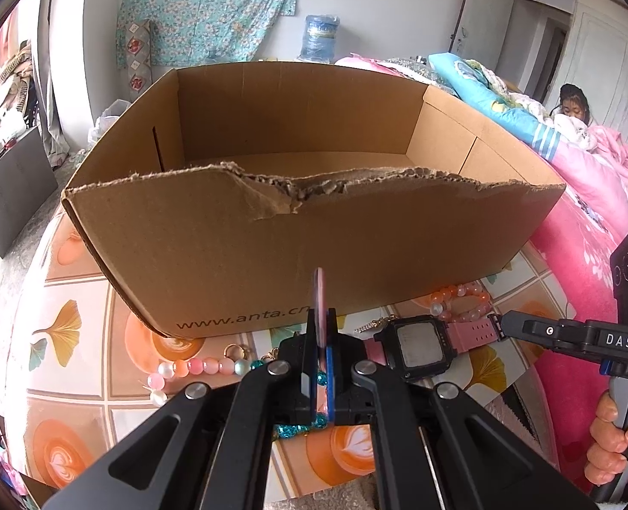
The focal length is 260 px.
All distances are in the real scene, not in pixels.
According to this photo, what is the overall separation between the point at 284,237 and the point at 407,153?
0.311 m

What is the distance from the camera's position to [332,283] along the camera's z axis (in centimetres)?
12.9

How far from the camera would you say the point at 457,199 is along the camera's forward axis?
0.101 m

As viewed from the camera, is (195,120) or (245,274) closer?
(245,274)

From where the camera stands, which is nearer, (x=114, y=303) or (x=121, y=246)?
(x=121, y=246)

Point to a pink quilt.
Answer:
(585, 259)

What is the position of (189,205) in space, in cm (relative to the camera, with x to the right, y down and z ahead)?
(-3.7, -1.5, 7.1)

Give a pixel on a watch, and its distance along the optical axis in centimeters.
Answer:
(418, 348), 14.1 centimeters

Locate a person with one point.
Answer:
(572,105)

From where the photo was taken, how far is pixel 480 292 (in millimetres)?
187

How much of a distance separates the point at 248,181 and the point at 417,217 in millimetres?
70

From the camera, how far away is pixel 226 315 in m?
0.128

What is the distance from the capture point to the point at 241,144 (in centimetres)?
27.4

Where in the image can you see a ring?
(234,351)

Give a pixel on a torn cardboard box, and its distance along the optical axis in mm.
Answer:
[303, 237], 96 mm

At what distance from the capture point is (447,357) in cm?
13.9

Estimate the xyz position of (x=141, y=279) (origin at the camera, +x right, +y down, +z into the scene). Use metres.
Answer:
(-0.070, 0.010, 0.090)

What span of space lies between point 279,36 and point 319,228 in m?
2.172

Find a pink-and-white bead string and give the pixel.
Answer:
(200, 368)

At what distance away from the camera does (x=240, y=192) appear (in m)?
0.072

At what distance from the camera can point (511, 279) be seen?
210 mm

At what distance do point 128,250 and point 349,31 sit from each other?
2.327 meters

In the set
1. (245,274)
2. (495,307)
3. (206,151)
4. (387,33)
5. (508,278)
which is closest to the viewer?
(245,274)
